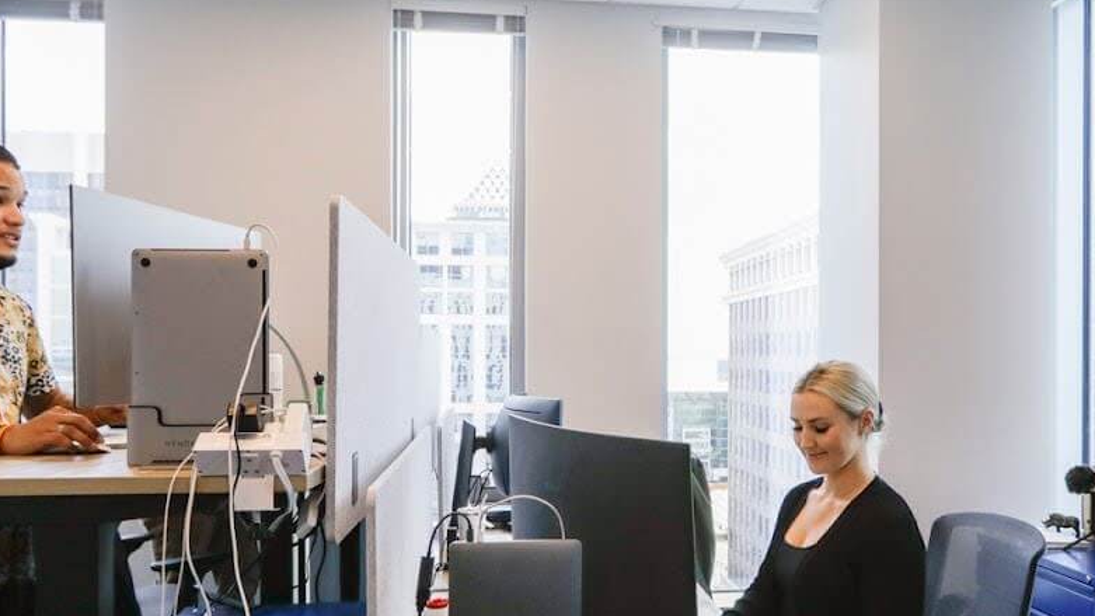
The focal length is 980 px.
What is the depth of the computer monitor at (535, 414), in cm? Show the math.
Edge pixels: (560, 399), (497, 487)
True size ≈ 31.3 cm
Size in the image = √((560 − 497)² + (487 − 399)²) = 108 px
Distance from the camera = focal length × true size ÷ size in the image = 980 × 31.3 ÷ 108 = 284.0 cm
